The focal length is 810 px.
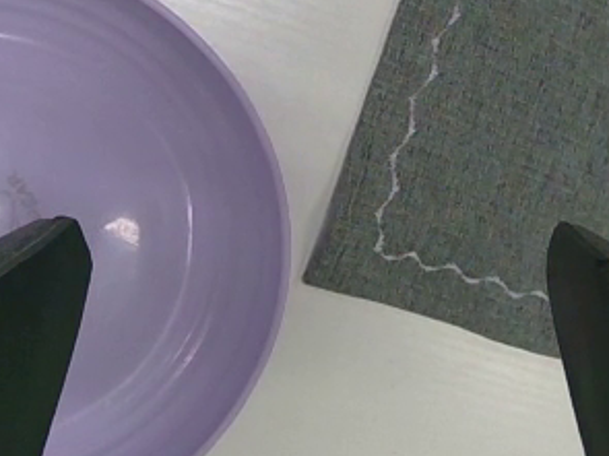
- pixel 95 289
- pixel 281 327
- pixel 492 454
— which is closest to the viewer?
pixel 95 289

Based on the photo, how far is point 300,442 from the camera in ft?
1.057

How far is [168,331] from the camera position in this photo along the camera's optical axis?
0.961 feet

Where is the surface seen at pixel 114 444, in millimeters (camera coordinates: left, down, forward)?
(67, 76, 296)

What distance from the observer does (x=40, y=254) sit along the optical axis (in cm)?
13.0

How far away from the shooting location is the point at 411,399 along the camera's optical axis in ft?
1.081

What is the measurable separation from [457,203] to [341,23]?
83 mm

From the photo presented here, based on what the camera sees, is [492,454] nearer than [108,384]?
No

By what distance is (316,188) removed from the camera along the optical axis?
0.295m

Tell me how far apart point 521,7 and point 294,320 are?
14.6 cm

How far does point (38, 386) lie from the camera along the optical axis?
5.19 inches

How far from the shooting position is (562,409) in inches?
13.78

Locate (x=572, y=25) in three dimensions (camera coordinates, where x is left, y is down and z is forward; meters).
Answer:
(-0.104, -0.078, 0.302)

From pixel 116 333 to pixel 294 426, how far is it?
7.9cm

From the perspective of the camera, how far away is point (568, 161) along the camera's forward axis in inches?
12.51

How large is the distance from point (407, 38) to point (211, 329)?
12.5 centimetres

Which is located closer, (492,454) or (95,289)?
(95,289)

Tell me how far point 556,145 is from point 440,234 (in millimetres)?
59

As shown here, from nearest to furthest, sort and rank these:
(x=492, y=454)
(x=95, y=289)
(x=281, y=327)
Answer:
1. (x=95, y=289)
2. (x=281, y=327)
3. (x=492, y=454)

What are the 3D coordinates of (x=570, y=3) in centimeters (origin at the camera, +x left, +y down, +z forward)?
(-10.3, -8.6, 30.0)

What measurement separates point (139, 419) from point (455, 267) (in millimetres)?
130

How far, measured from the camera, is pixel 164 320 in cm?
29.2
